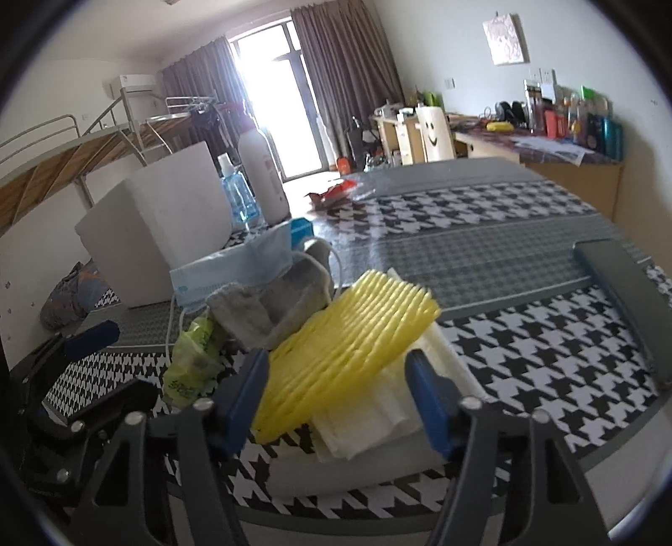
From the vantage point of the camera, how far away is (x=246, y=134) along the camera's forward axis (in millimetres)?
299

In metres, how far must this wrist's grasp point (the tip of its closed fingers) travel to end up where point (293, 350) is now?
0.03

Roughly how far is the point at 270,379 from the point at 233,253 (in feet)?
0.43

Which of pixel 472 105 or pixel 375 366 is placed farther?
pixel 472 105

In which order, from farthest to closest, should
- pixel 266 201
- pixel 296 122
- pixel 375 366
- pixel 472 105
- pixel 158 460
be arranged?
pixel 296 122 > pixel 472 105 > pixel 266 201 > pixel 375 366 > pixel 158 460

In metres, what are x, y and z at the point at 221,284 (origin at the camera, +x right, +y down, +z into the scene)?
(-0.100, -0.002, 0.210)

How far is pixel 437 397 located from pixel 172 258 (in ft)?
0.92

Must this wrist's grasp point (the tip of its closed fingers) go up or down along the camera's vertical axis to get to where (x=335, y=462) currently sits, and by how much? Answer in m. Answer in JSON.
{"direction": "down", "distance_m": 0.044}

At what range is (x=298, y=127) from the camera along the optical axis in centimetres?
322.7

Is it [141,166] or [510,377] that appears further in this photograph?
[141,166]

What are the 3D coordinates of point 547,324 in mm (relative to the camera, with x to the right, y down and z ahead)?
(142, 25, 130)

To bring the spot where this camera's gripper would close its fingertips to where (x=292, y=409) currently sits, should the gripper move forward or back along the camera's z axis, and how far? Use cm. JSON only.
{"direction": "back", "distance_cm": 2.2}

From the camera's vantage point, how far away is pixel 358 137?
2.80 meters

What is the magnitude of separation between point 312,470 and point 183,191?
12.35 inches

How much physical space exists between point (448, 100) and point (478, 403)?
2438 mm

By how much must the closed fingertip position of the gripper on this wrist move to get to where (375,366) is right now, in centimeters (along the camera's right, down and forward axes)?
(1.6, -0.1, -1.8)

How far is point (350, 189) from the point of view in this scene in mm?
359

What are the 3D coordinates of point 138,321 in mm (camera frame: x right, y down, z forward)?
(-263, 46, 266)

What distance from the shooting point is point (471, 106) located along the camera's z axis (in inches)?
52.51

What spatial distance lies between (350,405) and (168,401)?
132 millimetres

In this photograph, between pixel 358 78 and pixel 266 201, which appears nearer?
pixel 266 201

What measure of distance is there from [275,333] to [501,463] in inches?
6.16

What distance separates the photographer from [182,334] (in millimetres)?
152

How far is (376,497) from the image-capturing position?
0.09 metres

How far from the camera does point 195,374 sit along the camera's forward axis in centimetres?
14.7

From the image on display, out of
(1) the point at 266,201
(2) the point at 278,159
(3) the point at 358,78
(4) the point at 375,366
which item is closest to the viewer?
(4) the point at 375,366

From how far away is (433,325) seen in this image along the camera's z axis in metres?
0.13
